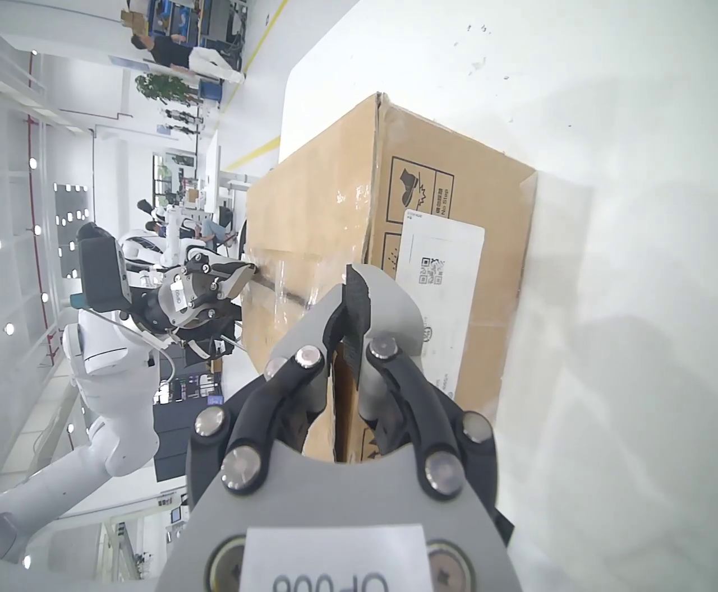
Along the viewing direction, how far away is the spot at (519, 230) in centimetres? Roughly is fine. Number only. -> 20
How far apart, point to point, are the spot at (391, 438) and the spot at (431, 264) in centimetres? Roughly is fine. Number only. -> 11
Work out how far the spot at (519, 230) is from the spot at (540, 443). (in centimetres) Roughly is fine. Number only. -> 17
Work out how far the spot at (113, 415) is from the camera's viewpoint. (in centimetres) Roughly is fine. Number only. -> 41
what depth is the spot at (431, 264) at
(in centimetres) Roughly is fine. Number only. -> 16
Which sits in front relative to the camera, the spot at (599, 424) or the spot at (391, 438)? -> spot at (391, 438)
